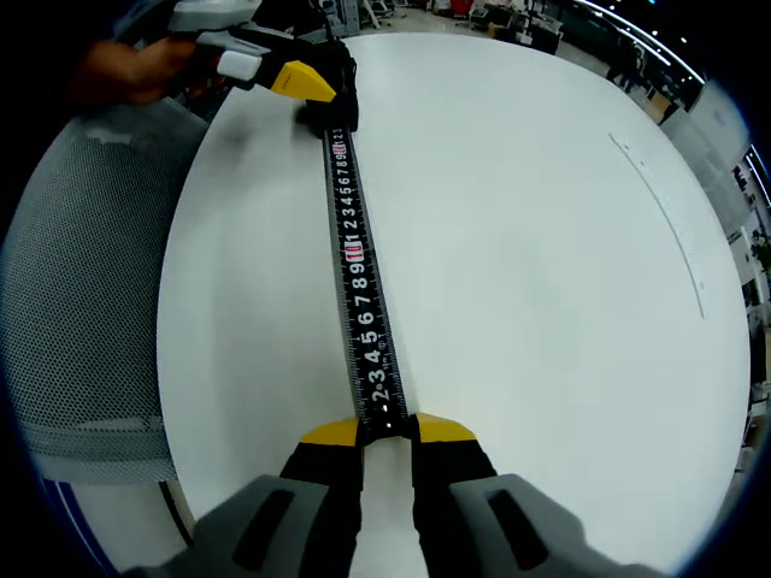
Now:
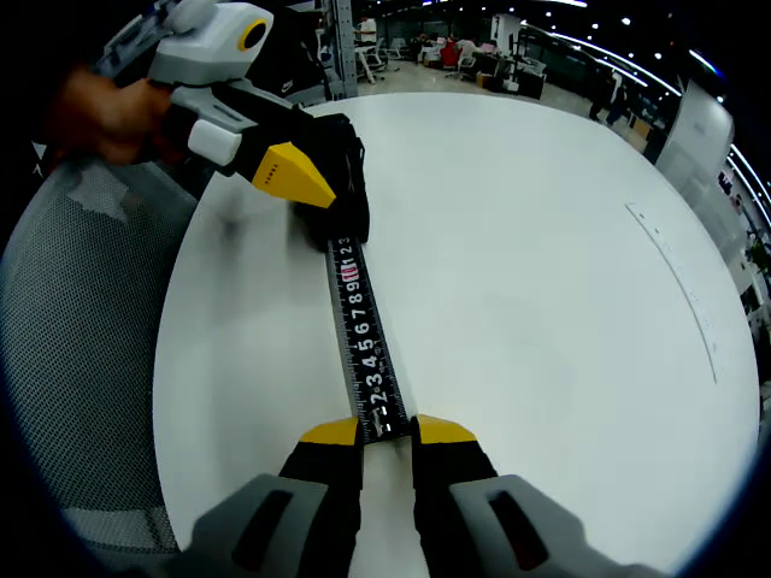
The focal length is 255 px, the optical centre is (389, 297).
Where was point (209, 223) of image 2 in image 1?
[219, 139]
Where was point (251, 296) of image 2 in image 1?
[257, 184]
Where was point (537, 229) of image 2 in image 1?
[512, 139]
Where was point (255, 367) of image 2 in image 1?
[258, 233]
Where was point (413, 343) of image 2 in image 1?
[390, 206]
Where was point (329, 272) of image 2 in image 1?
[324, 159]
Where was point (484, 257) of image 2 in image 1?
[458, 151]
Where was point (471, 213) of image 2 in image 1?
[451, 122]
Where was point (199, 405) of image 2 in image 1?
[204, 275]
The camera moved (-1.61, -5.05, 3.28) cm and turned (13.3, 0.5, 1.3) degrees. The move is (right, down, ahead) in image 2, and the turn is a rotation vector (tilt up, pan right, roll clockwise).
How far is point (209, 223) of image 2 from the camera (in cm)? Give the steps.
Match in image 1: (219, 139)
Lens distortion: too large to triangulate
Depth ≈ 22.1 cm
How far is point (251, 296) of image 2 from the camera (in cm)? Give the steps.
Match in image 1: (257, 184)
Lens distortion: too large to triangulate
Depth ≈ 17.0 cm
